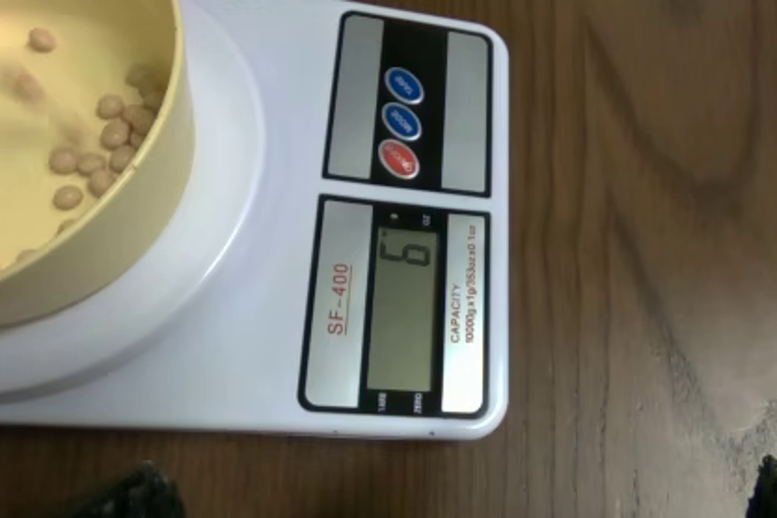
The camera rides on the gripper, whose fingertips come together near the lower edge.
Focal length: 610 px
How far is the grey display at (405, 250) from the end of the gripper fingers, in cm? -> 11.0
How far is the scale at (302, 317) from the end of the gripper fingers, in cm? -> 10.0
